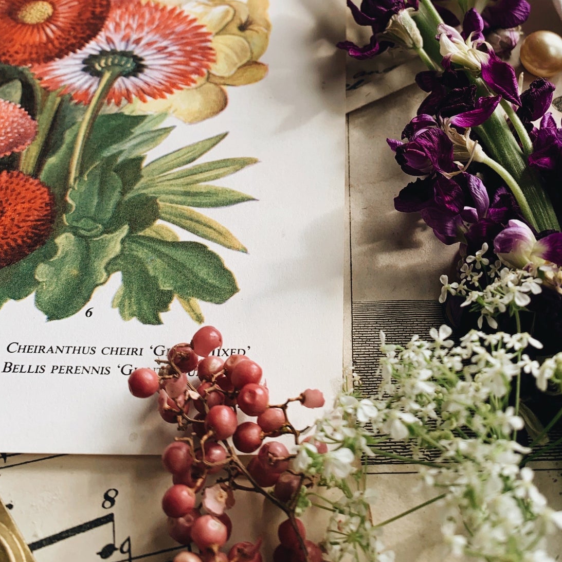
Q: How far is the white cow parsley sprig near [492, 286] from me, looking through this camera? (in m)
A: The white cow parsley sprig near [492, 286] sits 0.233m from the camera.
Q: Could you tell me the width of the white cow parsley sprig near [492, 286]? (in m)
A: Side to side, the width of the white cow parsley sprig near [492, 286] is about 0.022m.
